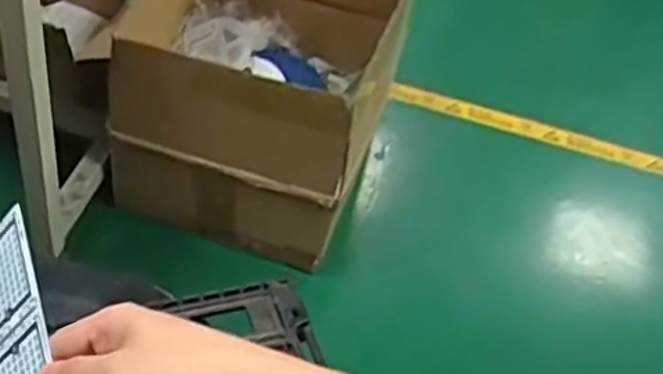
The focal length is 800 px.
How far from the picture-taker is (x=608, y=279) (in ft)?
5.326

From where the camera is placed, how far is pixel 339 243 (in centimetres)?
149.2

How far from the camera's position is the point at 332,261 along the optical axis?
150.9 centimetres

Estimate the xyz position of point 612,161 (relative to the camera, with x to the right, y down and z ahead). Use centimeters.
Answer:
(57.5, -4.6, 185.9)

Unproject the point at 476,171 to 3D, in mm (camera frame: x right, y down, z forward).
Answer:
(287, -28, 1751)

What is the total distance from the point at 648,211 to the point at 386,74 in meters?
0.650

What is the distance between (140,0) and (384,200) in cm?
64.1

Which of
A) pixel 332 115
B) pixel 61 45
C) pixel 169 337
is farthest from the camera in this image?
pixel 61 45

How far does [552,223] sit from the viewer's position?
1.726 m

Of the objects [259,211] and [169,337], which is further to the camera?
[259,211]

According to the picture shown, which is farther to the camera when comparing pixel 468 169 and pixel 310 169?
pixel 468 169

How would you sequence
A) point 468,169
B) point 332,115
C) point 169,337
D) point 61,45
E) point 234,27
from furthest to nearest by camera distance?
point 468,169 > point 234,27 > point 61,45 > point 332,115 > point 169,337

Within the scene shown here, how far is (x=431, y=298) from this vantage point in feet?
5.320

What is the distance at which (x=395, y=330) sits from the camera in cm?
160.1

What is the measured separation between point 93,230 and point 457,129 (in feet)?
2.655

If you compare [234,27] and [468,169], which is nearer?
[234,27]

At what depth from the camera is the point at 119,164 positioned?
1.392m

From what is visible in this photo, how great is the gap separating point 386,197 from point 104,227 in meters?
0.604

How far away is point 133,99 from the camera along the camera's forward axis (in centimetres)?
127.8

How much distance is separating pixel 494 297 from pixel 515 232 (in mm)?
138

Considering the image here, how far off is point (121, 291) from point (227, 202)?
79.4 centimetres

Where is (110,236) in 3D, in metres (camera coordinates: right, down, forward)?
(-0.402, 0.087, 1.408)

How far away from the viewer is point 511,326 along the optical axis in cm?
166.3
